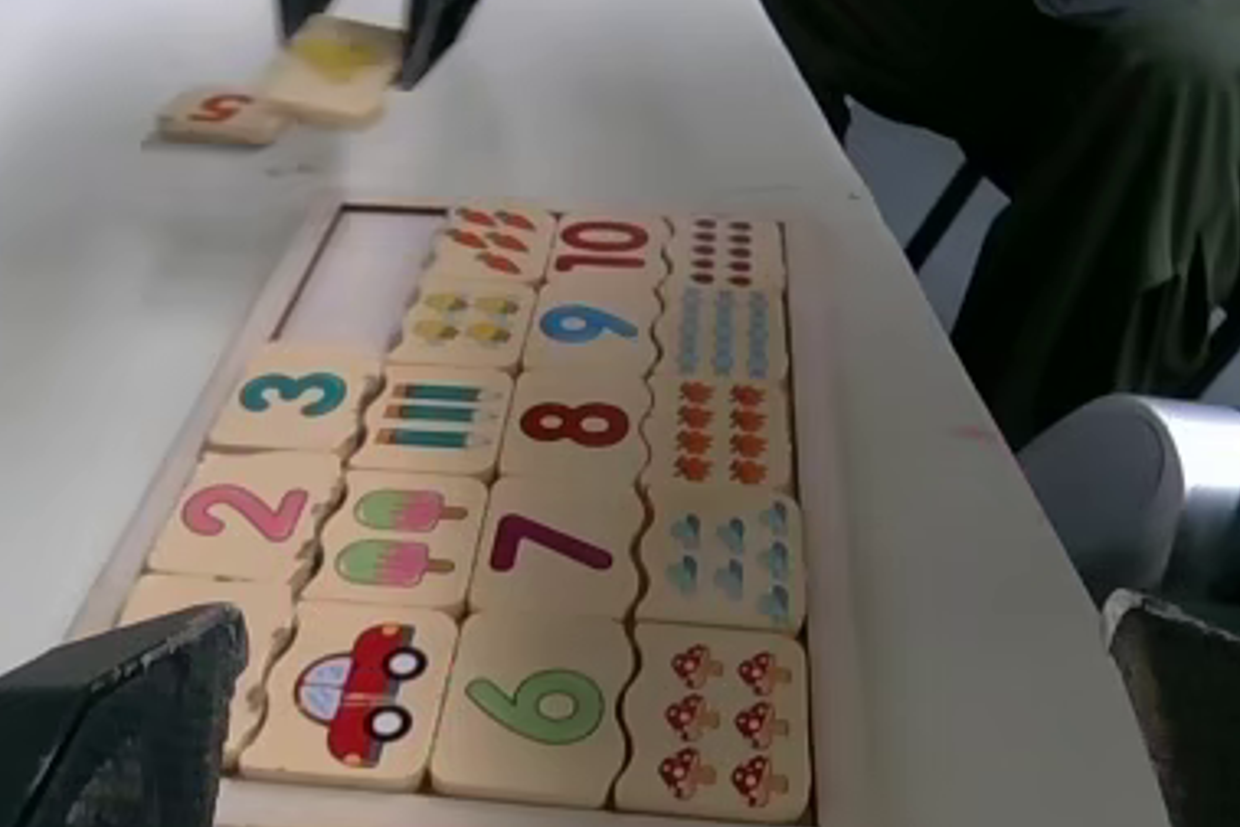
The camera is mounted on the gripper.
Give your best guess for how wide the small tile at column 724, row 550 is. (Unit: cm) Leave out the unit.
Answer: 2.8
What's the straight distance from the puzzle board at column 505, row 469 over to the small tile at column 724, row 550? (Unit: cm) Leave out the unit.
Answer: 4.5
